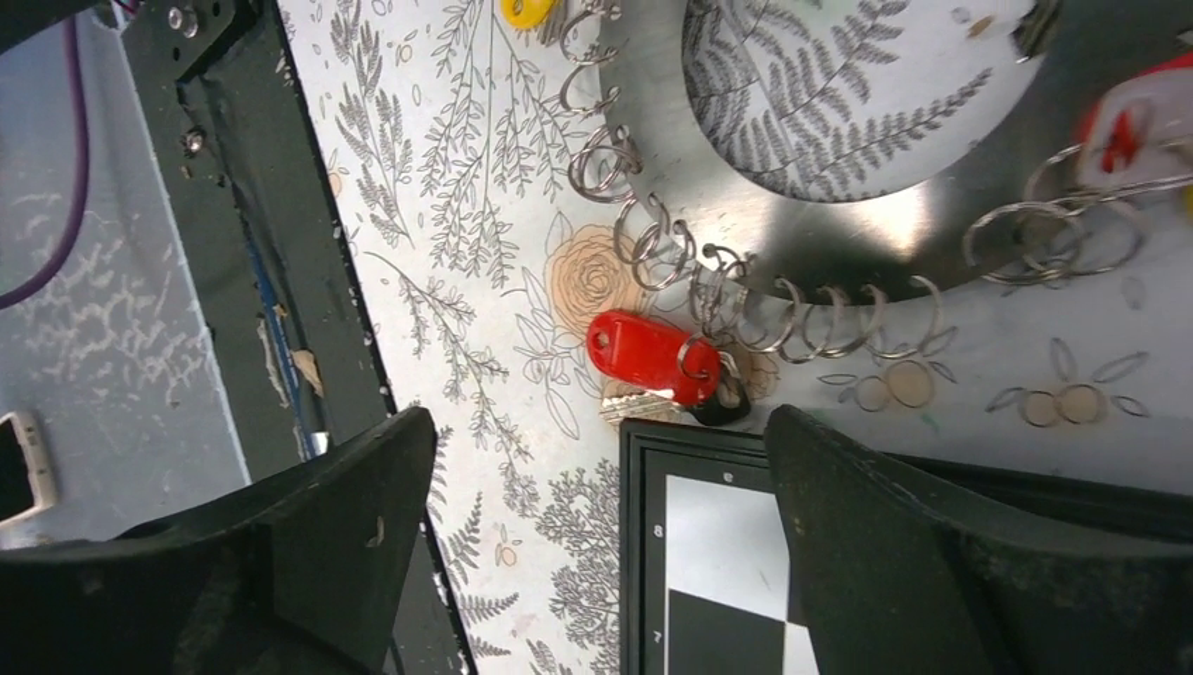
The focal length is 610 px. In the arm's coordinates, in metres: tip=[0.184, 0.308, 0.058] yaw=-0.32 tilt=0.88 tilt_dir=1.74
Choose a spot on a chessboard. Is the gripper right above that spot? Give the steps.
Chessboard: pixel (709, 591)
Spot straight below the gripper: (672, 387)
Error right in the picture: about 0.018 m
Error up in the picture: about -0.057 m
Picture right, in the arm's axes = (cos(yaw), sin(yaw)) = (cos(-0.32), sin(-0.32)) = (0.949, -0.315)
Picture up, in the arm's axes = (-sin(yaw), cos(yaw)) = (0.315, 0.949)
Move = error right * picture right + error up * picture up = 0.018 * (0.949, -0.315) + (-0.057) * (0.315, 0.949) = (-0.001, -0.060) m
New position = tip + move = (0.184, 0.308) + (-0.001, -0.060) = (0.183, 0.248) m
Length of the move = sqrt((-0.001)^2 + (-0.060)^2) = 0.060 m
Lined up (within 0.02 m)? 0.060 >= 0.02, so no
